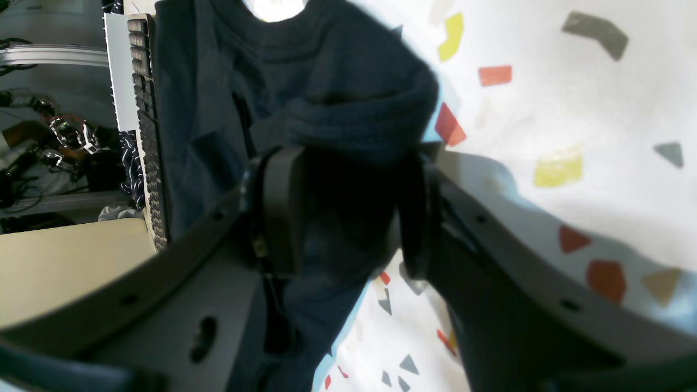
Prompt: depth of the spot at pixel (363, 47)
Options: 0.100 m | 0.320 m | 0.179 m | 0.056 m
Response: 0.100 m

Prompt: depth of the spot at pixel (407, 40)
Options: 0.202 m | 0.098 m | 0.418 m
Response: 0.098 m

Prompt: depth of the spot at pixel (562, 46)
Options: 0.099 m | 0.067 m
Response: 0.067 m

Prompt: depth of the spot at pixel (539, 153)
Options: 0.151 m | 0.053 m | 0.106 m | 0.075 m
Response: 0.075 m

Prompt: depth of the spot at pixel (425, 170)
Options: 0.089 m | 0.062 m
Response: 0.089 m

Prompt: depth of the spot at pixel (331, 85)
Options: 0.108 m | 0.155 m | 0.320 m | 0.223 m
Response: 0.108 m

